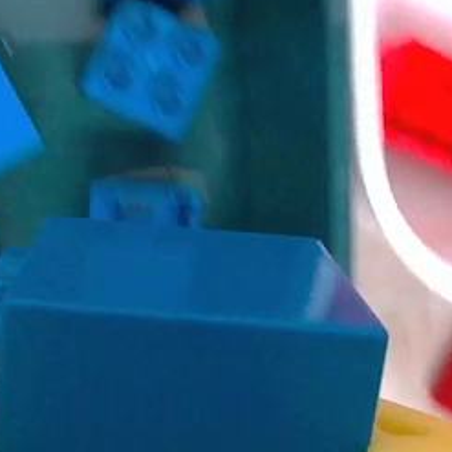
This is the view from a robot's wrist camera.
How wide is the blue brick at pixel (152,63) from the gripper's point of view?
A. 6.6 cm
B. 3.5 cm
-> B
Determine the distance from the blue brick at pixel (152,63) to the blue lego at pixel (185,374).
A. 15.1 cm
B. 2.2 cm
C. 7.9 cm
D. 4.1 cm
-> A
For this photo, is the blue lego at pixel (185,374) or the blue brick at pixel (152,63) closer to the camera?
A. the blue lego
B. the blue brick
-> A
